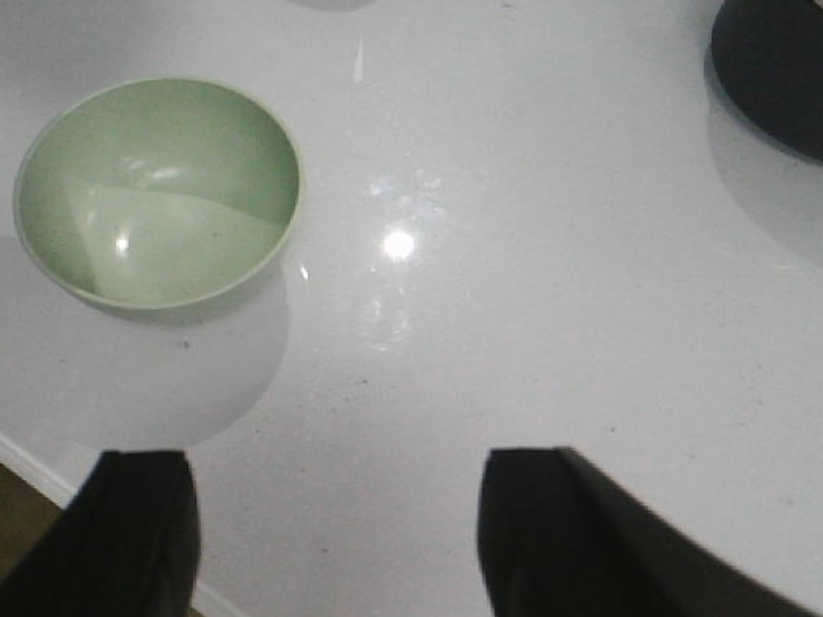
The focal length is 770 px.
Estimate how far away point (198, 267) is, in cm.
40.1
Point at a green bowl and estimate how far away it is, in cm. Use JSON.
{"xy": [159, 190], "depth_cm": 41.9}
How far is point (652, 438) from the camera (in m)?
0.37
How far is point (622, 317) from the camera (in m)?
0.40
